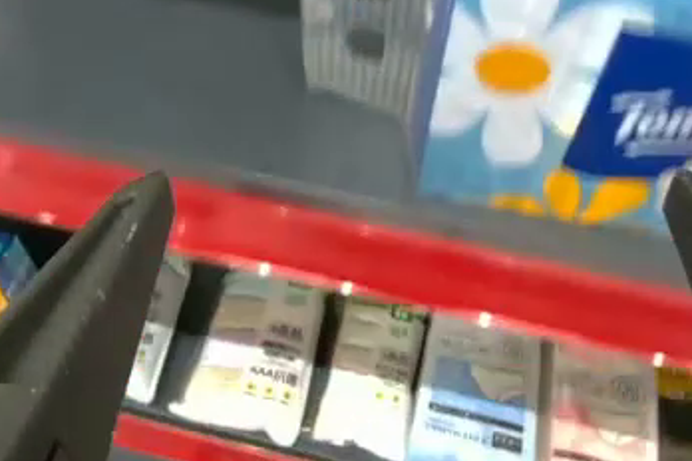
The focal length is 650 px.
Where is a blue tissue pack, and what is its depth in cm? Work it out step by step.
Location: (472, 442)
Endpoints: (416, 397), (535, 420)
Apparent size = √((535 - 416)² + (420 - 397)²) = 121 px
Actual size ≈ 12.9 cm
Distance from the camera = focal length × actual size / apparent size = 650 × 12.9 / 121 = 69.3 cm
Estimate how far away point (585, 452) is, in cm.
64.5
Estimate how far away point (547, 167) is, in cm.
31.8
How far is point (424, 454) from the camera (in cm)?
69.5
